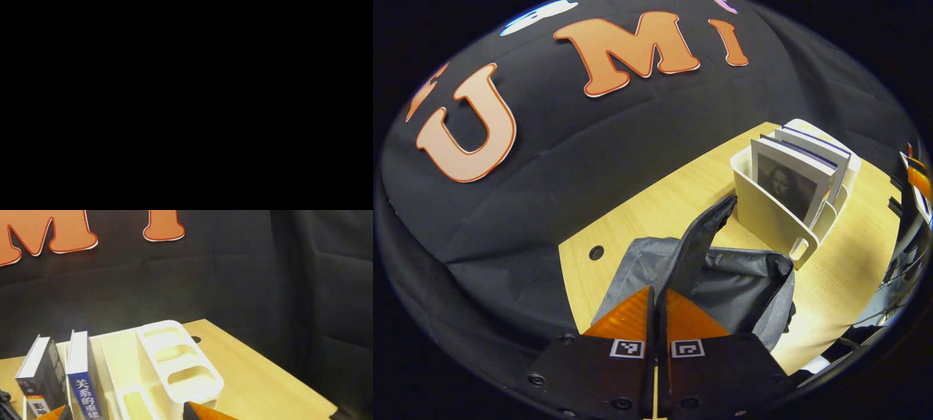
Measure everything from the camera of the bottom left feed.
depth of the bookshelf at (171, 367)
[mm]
It's 406 millimeters away.
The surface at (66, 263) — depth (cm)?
Somewhere near 61.0 centimeters.
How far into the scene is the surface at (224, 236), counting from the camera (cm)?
88.1 centimeters.
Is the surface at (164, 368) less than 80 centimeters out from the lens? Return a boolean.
true
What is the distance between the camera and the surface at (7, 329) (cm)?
I'd estimate 57.0 centimeters.
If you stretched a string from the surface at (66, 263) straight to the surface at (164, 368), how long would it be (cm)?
51.7 centimeters
